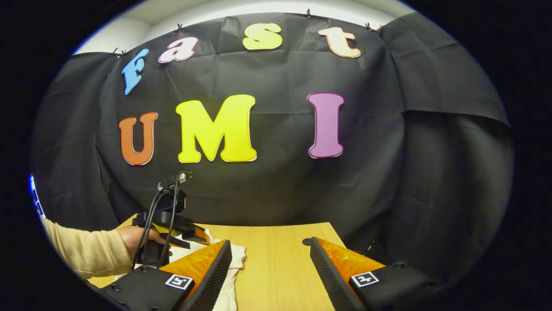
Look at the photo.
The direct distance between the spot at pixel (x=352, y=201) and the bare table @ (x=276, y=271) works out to 53 cm.
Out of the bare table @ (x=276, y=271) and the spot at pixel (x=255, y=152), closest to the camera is the bare table @ (x=276, y=271).
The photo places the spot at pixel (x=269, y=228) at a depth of 70 cm.
